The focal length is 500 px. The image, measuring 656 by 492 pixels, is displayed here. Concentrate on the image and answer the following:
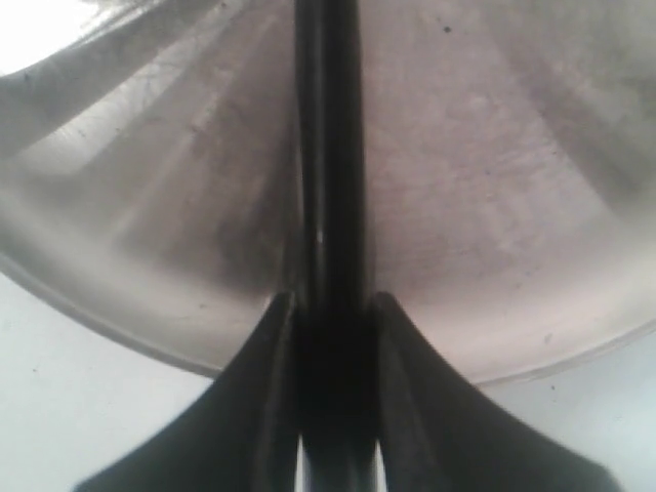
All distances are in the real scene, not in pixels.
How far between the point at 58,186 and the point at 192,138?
3.3 cm

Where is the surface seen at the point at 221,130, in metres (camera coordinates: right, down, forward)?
(-0.025, -0.022, 0.122)

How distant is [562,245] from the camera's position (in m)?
0.13

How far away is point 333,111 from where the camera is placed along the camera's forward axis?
122 mm

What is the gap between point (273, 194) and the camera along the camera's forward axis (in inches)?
5.11

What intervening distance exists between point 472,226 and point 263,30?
0.230ft

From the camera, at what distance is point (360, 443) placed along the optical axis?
0.12m

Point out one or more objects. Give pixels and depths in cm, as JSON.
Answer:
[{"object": "plate", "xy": [492, 205], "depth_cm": 12.9}, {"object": "knife", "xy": [328, 123], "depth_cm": 12.2}]

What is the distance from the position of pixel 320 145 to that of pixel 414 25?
0.04 metres

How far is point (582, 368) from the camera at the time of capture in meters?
0.14

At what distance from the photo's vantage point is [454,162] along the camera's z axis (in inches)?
4.99

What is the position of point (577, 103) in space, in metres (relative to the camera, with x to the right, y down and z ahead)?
(0.062, -0.030, 0.125)

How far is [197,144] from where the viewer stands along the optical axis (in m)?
0.12

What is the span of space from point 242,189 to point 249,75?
0.092 ft

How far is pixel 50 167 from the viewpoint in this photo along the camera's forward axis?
0.391 ft
